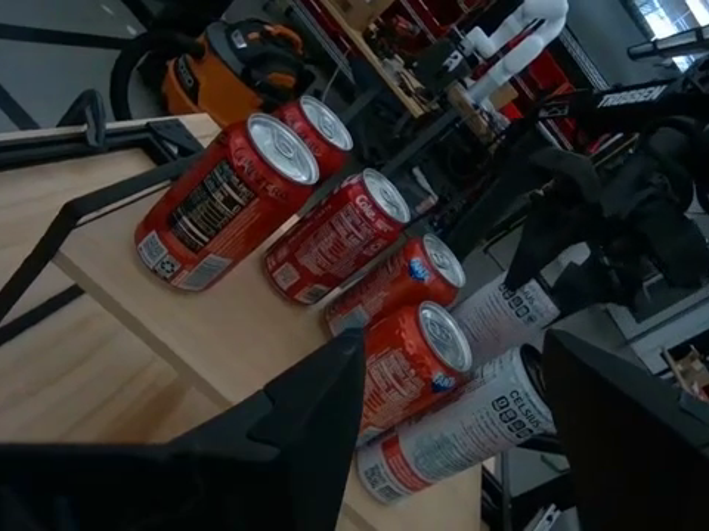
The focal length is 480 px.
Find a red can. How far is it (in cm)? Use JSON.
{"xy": [353, 226], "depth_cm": 36.6}
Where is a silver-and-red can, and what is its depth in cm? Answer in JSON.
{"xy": [316, 124], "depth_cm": 36.0}
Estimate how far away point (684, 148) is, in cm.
37.7
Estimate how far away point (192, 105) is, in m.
1.96
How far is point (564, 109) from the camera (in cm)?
57.4
